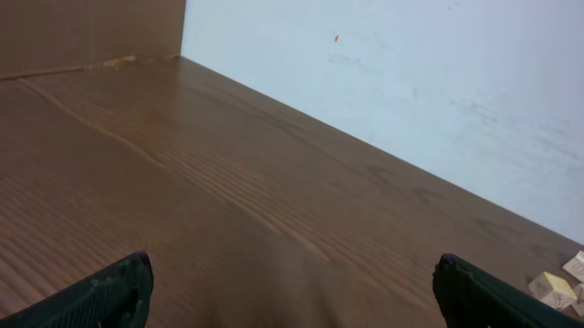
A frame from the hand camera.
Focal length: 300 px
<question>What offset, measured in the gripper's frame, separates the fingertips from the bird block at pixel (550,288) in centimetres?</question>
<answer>32.0 centimeters to the right, then 22.7 centimeters down, then 19.0 centimeters forward.</answer>
